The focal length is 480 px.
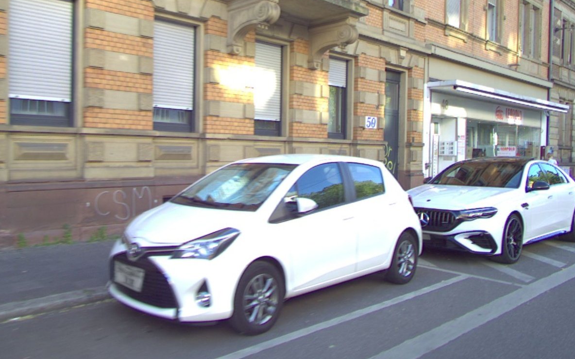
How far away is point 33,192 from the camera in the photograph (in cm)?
662

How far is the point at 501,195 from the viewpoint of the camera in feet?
24.9

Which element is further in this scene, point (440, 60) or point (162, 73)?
point (440, 60)

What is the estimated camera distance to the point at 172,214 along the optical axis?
447cm

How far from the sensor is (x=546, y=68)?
2249cm

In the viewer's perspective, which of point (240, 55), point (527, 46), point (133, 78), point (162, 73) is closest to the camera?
point (133, 78)

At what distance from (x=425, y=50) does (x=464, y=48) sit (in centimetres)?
263

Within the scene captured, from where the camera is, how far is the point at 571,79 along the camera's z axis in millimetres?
24345

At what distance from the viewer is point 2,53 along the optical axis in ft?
20.4

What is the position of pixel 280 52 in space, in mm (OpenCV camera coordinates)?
(-172, -2754, 10851)

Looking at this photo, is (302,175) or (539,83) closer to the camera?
(302,175)

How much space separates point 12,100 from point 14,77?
42cm

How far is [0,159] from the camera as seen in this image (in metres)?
6.29

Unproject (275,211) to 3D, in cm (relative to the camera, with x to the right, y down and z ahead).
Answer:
(-12, 28, 441)

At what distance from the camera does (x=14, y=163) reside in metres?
6.64

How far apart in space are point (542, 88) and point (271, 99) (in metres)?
15.9

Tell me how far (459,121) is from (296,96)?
7.94m

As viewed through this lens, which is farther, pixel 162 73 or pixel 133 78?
pixel 162 73

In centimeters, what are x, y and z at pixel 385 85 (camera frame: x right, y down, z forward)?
(259, -246, 1344)

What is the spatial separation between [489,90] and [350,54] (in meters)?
5.80

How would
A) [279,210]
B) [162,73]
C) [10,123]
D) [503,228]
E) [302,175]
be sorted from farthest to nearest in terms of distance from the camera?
[162,73], [503,228], [10,123], [302,175], [279,210]

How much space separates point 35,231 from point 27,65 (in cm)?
243

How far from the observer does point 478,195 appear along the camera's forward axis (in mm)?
7566
